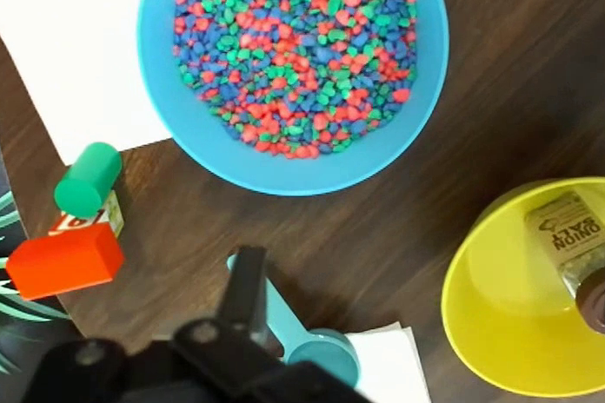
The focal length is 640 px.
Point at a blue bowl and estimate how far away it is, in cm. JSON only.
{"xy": [292, 180], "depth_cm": 40.2}
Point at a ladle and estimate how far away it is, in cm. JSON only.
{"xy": [281, 316], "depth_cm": 48.8}
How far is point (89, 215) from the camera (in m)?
0.409
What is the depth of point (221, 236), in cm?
48.4
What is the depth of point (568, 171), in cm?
46.4
